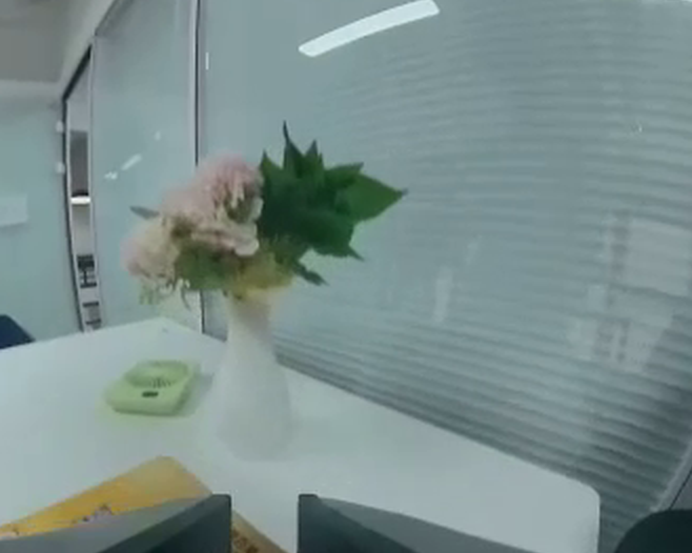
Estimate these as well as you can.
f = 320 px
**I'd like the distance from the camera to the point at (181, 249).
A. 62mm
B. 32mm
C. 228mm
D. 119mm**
C

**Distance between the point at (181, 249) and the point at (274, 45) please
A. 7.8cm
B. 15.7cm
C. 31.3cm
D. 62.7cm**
D

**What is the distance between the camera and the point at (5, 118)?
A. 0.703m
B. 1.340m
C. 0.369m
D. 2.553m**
B

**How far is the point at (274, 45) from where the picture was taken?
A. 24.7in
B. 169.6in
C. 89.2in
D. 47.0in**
A

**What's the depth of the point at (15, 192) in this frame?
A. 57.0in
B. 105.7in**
A

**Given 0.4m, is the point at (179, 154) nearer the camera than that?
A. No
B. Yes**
A

